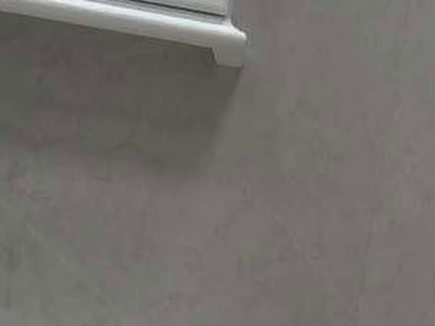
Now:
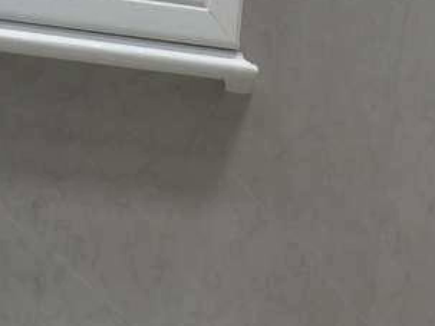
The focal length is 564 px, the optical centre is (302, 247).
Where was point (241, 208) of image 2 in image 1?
[228, 188]
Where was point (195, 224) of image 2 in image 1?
[179, 202]
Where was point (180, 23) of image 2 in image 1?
out of view
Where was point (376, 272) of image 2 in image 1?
[367, 261]
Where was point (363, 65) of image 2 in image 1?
[363, 42]
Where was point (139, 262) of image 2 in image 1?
[118, 239]
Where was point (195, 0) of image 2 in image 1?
out of view
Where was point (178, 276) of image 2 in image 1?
[159, 256]
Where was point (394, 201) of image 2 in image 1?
[389, 188]
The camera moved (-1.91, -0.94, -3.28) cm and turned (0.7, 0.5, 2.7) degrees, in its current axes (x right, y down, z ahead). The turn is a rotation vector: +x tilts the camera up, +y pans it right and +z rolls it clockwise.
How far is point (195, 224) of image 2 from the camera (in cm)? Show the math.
Match in image 1: (179, 202)
Lens distortion: small
Without the rotation = (179, 202) rotated by (-0.7, -0.5, -2.7) degrees = (172, 215)
Disparity in x = 172 − 195 = -23 px
Pixels from centre = 172 − 302 = -130 px
Depth = (focal length × move right − pixels from centre × move ahead) ÷ disparity = (564 × (-1.91) − (-130) × (-3.28)) ÷ (-23) = (-1077.24 − 426.4) ÷ (-23) = -1503.64 ÷ (-23) = 65.4 cm
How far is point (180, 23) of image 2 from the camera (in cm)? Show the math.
Match in image 1: out of view, so can't triangulate
Depth by eye ≈ 50.0 cm
